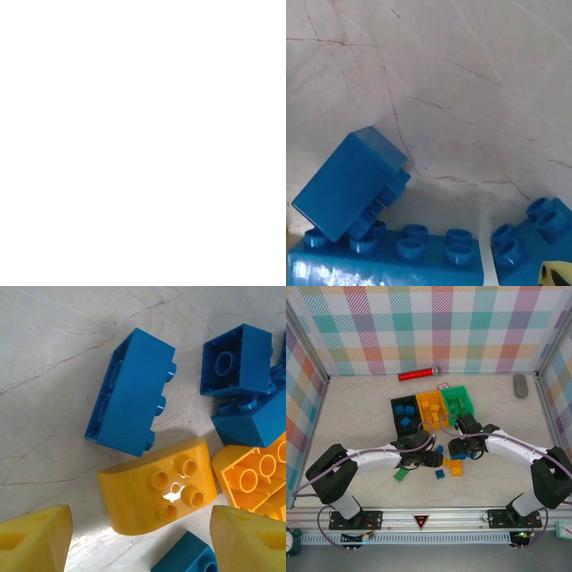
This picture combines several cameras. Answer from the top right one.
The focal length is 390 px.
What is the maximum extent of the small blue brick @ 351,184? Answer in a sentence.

The physical length of the small blue brick @ 351,184 comes to roughly 3.9 cm.

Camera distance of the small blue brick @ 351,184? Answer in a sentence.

The range from the camera to the small blue brick @ 351,184 is 12.3 cm.

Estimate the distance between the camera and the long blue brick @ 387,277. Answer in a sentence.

The distance from the camera to the long blue brick @ 387,277 is 12.4 cm.

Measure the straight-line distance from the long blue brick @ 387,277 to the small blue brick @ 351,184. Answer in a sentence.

The distance separating the long blue brick @ 387,277 and the small blue brick @ 351,184 is roughly 3.2 cm.

